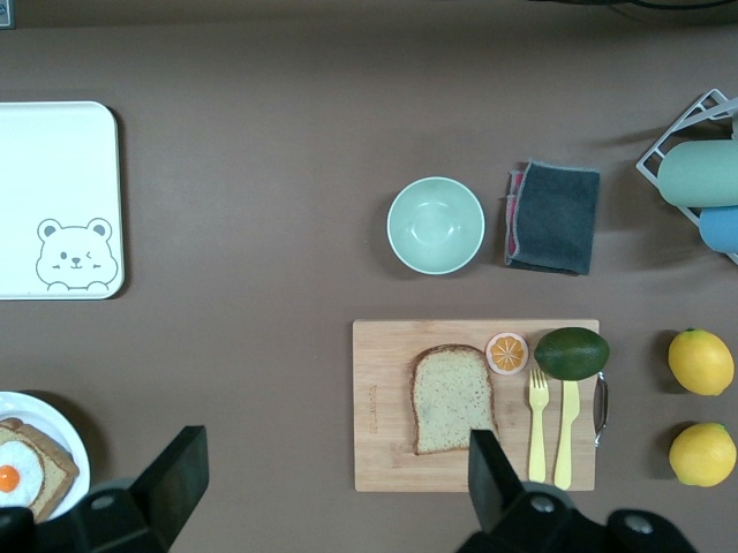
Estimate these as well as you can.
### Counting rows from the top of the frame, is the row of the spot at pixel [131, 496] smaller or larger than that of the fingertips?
The row number is larger for the spot at pixel [131, 496].

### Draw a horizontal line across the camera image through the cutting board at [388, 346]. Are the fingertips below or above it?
In the camera image, the fingertips are below the cutting board at [388, 346].

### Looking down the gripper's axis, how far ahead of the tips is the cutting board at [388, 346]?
16.9 inches from the fingertips.

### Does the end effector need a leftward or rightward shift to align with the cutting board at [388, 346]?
Right, I think.

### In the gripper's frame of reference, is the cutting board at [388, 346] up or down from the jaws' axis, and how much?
Go 3.2 inches down.

